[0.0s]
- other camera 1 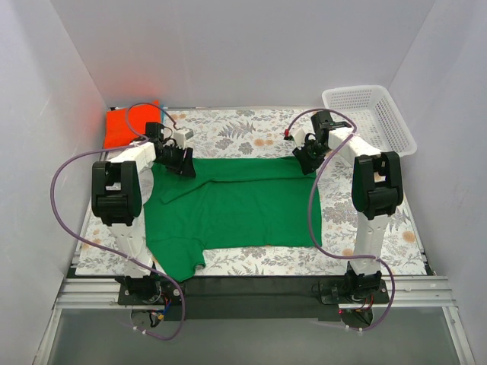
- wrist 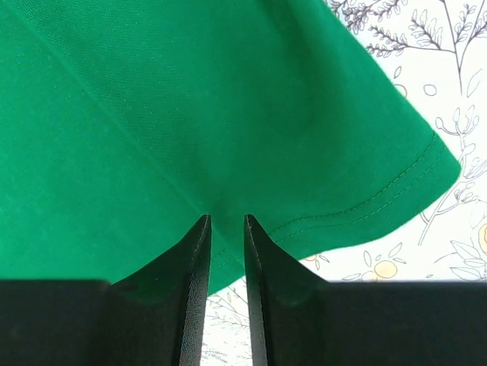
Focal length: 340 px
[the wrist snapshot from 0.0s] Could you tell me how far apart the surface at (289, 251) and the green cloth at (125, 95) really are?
Close to 11.0 centimeters.
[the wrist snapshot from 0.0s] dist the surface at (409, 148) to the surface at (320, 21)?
Estimated: 6.1 centimeters.
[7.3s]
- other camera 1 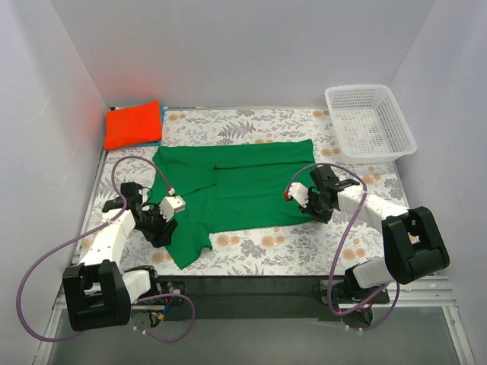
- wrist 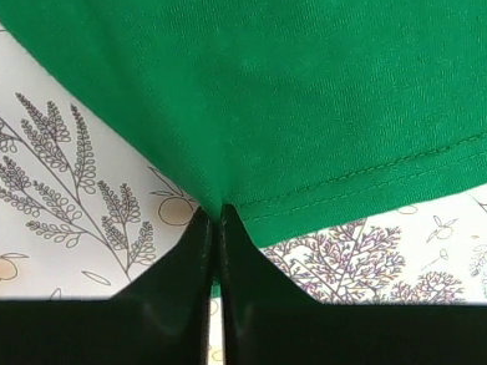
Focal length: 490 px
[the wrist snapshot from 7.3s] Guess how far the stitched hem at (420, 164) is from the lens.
Approximately 15.1 centimeters.
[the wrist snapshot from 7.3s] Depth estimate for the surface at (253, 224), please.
15.6 centimeters.
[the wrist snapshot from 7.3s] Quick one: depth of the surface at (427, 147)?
Its depth is about 14.8 centimeters.
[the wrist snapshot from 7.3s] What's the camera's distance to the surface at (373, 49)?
The camera is 12.7 centimeters from the surface at (373, 49).
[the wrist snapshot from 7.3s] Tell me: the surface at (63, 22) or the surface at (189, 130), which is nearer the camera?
I'd say the surface at (63, 22).
